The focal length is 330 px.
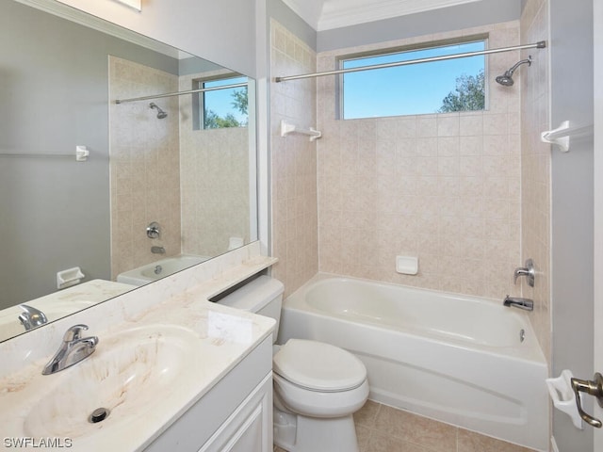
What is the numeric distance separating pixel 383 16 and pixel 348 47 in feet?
1.08

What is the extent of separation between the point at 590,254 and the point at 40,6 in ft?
6.19

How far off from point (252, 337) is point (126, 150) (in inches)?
34.6

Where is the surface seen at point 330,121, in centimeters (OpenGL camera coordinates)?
(24, 88, -273)

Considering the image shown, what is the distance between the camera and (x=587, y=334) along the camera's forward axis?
110 centimetres

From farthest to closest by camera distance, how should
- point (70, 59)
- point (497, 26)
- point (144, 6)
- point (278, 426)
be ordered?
point (497, 26) > point (278, 426) > point (144, 6) > point (70, 59)

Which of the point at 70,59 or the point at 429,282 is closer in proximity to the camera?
the point at 70,59

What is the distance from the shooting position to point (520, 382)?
1637mm

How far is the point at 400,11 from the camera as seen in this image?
243cm

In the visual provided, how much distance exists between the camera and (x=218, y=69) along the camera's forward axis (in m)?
1.72

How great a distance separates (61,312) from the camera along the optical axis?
40.6 inches

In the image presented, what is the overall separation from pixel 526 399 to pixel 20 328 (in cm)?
213

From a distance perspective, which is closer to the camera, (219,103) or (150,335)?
(150,335)

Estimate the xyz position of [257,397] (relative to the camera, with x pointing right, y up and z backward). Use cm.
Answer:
(-15, -59, -113)

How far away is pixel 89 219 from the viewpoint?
117cm

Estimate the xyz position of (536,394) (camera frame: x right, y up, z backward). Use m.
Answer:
(1.16, -0.83, -1.62)

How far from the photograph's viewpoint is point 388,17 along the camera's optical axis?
247 centimetres

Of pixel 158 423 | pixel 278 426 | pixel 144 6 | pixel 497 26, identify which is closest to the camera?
pixel 158 423

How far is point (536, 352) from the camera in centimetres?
168

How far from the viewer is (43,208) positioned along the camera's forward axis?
1.03 metres

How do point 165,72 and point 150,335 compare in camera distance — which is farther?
point 165,72

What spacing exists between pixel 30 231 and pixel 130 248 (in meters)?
0.36

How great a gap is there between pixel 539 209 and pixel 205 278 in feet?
5.82
